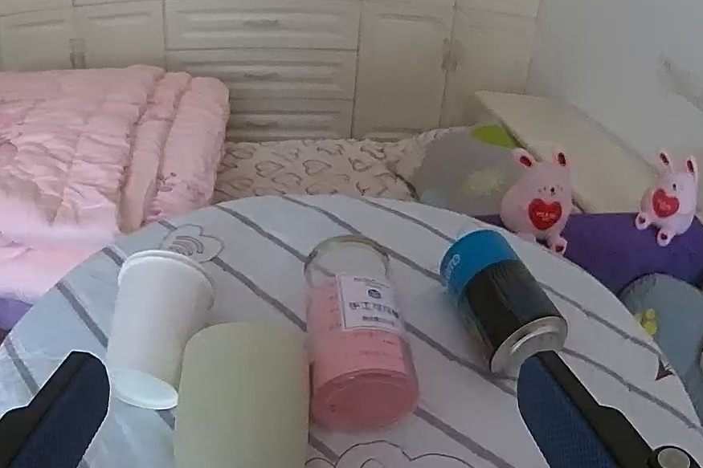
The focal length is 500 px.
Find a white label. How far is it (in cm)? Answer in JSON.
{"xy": [367, 299], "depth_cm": 31.0}
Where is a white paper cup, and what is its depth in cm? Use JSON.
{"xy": [166, 291], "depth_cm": 31.1}
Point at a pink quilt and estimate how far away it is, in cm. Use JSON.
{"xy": [23, 175], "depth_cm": 86.2}
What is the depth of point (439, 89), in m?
2.03
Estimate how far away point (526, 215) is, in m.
0.70
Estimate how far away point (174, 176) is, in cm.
104.4
